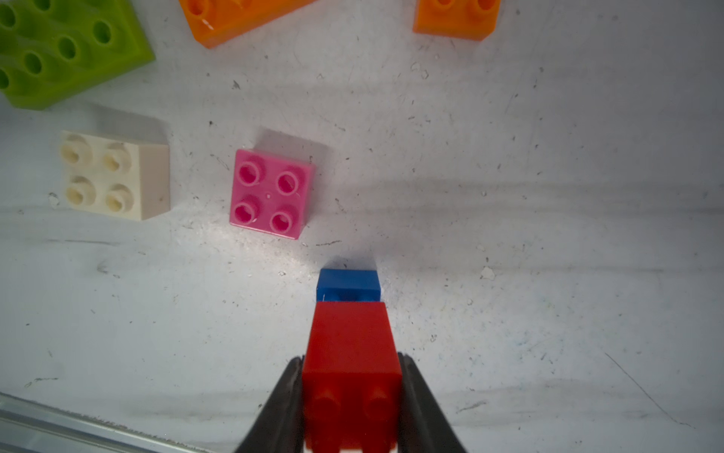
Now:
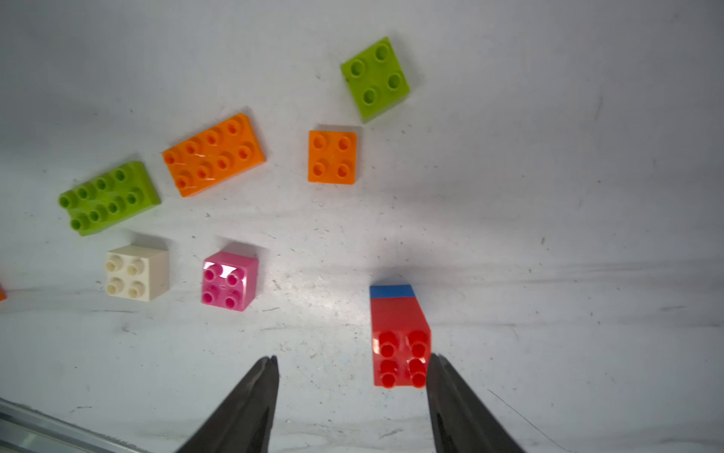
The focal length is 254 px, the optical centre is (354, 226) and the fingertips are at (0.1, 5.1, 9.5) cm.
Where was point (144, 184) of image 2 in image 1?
[124, 14]
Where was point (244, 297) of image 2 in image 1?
[300, 216]
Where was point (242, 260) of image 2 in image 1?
[295, 160]
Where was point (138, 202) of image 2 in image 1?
[114, 41]
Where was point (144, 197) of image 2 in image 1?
[126, 35]
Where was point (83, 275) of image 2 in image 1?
[28, 183]
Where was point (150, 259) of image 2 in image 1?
[140, 148]
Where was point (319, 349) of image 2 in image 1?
[393, 301]
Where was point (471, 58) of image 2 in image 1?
out of view
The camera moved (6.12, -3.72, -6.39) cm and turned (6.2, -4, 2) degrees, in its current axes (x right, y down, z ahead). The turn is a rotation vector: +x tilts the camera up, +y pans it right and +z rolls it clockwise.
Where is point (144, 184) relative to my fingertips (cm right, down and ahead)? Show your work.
Same point in image 1: (124, 14)
Lens distortion: small
Without the rotation = (124, 14) rotated by (-6.2, 4, -2) degrees = (164, 73)
Parallax in y = 73 - 184 = -111 px
Pixels from centre = 73 - 226 = -153 px
Depth = (focal length × move down - pixels from centre × move ahead) / parallax = (254 × (-3.72) - (-153) × (-6.39)) / (-111) = (-944.88 - 977.67) / (-111) = -1922.55 / (-111) = 17.3 cm
Right of the camera ≈ -14.3 cm
Down from the camera ≈ -2.7 cm
Offset = (right, down, depth) - fingertips = (-14.3, -2.7, 17.3) - (0.1, 5.1, 9.5) = (-14.4, -7.8, 7.8) cm
Between the fingers? no
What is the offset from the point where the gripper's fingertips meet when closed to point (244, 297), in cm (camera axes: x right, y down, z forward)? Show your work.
Same point in image 1: (300, 216)
Lens distortion: small
Without the rotation = (300, 216) rotated by (-6.2, 4, -2) degrees = (318, 245)
Parallax in x = 318 - 244 = 74 px
Pixels from centre = 318 - 354 = -36 px
Depth = (focal length × move right - pixels from centre × move ahead) / parallax = (254 × 6.12 - (-36) × (-6.39)) / 74 = (1554.48 - 230.04) / 74 = 1324.44 / 74 = 17.9 cm
Right of the camera ≈ -7.7 cm
Down from the camera ≈ 4.6 cm
Offset = (right, down, depth) - fingertips = (-7.7, 4.6, 17.9) - (0.1, 5.1, 9.5) = (-7.8, -0.5, 8.4) cm
Between the fingers? no
